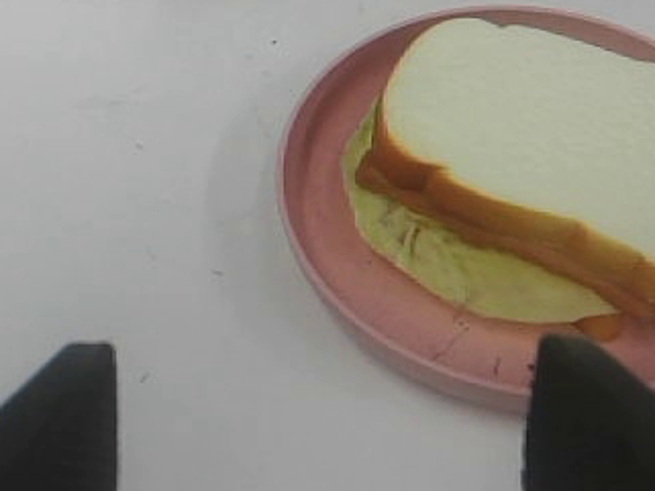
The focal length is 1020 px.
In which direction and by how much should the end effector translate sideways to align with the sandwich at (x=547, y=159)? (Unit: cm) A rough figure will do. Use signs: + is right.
9
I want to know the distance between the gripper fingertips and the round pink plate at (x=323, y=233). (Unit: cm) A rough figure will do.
30
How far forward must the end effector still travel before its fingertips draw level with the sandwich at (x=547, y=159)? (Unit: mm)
264
